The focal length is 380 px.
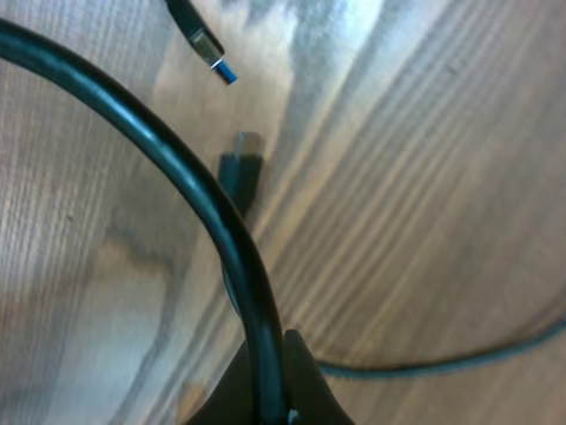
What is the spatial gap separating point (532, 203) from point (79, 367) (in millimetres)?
249

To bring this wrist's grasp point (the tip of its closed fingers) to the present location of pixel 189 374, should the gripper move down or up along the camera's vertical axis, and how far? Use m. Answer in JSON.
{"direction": "down", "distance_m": 0.055}

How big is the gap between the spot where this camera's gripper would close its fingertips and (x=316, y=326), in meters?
0.114

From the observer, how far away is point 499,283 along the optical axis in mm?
203

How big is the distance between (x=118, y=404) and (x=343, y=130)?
7.57 inches

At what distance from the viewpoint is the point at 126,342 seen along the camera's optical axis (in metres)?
0.200

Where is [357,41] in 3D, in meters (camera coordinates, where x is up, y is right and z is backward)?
(0.071, 0.031, -0.159)

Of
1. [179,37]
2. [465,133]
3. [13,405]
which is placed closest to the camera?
[179,37]

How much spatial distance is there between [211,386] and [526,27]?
0.233 meters

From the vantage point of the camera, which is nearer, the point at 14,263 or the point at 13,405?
the point at 14,263

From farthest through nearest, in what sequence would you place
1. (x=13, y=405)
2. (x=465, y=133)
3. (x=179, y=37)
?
(x=13, y=405), (x=465, y=133), (x=179, y=37)

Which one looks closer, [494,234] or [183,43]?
[183,43]

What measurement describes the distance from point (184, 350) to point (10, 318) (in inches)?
3.51

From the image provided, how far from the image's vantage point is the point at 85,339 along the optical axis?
0.648ft

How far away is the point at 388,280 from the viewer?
19.8 centimetres

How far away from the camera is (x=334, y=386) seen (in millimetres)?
218

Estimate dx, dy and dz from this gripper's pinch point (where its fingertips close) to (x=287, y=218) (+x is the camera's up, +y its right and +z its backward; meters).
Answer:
(0.031, 0.004, -0.088)

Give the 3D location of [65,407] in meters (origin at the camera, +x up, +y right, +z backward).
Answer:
(-0.110, -0.122, -0.211)

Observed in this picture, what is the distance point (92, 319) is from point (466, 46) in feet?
0.716

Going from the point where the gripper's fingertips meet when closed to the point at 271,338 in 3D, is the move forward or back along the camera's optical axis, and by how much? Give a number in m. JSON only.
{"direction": "back", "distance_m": 0.032}

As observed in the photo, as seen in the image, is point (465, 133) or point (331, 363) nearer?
point (465, 133)

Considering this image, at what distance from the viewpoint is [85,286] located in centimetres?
18.8

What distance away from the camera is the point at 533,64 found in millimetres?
167

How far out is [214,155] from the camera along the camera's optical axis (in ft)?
0.560

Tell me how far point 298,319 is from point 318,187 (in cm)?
7.2

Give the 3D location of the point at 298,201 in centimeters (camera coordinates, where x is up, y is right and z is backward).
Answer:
(0.5, 0.7, -18.1)

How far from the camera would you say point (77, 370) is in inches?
8.01
